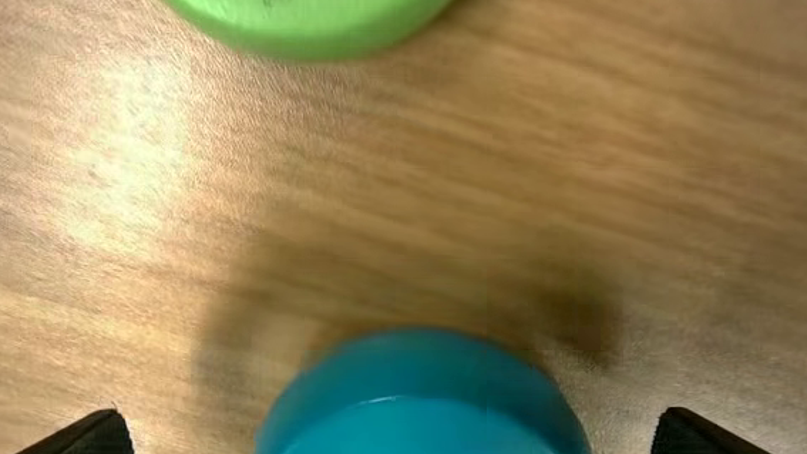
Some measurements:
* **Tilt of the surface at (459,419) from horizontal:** 2 degrees
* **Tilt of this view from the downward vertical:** 19 degrees
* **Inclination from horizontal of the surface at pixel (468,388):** 71 degrees
